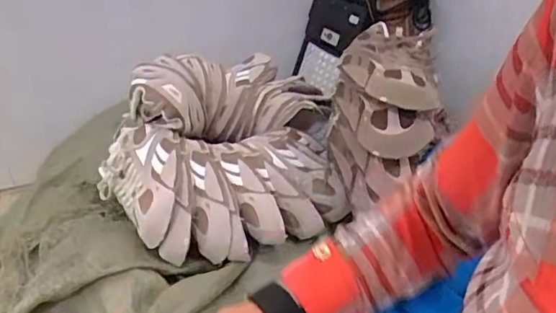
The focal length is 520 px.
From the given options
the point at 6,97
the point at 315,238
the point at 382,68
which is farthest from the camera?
the point at 6,97

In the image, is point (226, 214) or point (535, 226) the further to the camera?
point (226, 214)

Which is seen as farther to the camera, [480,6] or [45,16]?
[480,6]

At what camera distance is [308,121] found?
1130 mm

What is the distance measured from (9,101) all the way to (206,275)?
0.76 metres

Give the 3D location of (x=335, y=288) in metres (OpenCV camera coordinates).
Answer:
(0.044, 0.099, 0.393)

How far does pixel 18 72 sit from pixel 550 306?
46.05 inches

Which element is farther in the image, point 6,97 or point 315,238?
point 6,97

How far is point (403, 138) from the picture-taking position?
77.2 centimetres

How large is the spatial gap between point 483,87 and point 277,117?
40.4cm

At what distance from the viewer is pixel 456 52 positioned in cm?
108.5

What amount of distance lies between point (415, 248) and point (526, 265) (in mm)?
200

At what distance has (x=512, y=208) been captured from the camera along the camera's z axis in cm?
22.3

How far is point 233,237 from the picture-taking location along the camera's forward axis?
2.602 feet

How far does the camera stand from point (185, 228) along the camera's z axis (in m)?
0.78

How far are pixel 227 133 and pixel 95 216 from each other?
283 millimetres

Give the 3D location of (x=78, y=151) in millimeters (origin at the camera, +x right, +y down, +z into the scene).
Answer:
(-424, -11, 1108)

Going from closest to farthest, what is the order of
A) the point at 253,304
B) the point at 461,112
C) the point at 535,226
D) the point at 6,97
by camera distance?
the point at 535,226 → the point at 253,304 → the point at 461,112 → the point at 6,97

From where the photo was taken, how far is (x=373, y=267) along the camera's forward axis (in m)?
0.40

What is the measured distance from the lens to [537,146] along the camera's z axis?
0.21 metres

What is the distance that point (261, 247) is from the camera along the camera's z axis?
0.85 metres

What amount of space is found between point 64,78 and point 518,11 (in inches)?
39.30

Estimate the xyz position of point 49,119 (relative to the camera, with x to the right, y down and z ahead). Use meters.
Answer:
(-0.604, -0.098, 1.381)
